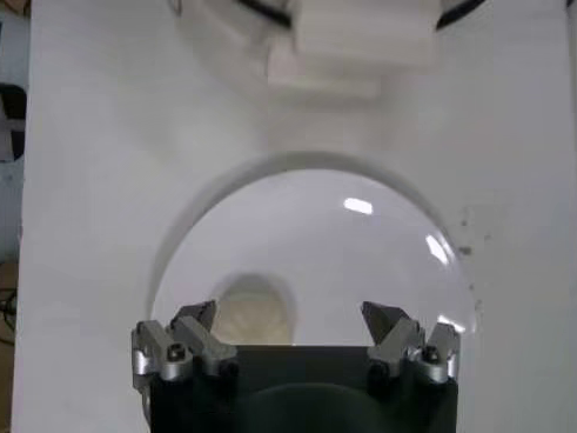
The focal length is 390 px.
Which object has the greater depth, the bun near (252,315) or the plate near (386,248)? plate
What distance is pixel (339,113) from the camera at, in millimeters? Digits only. 417
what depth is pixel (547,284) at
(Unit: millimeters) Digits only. 452
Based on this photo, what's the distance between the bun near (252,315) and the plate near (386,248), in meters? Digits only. 0.154
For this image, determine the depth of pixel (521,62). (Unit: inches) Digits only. 18.5
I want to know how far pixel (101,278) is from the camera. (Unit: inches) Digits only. 14.0
